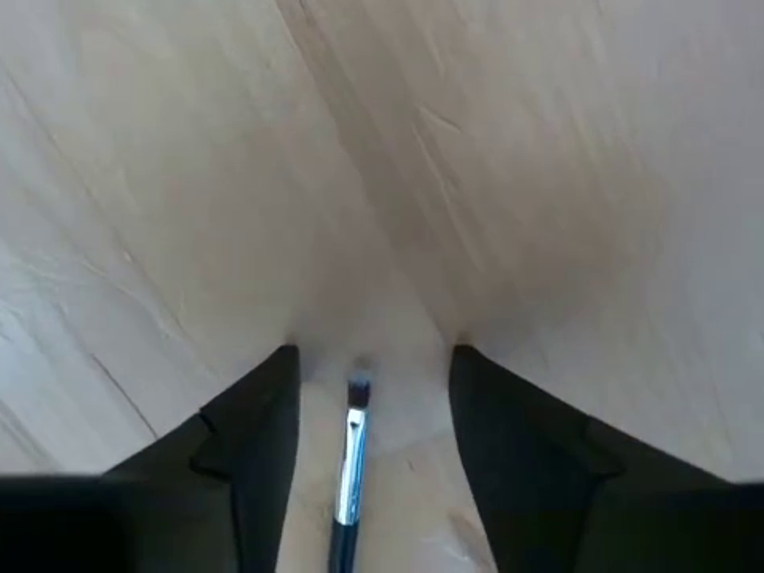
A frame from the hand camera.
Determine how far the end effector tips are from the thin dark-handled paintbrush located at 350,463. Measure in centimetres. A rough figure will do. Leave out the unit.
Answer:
2
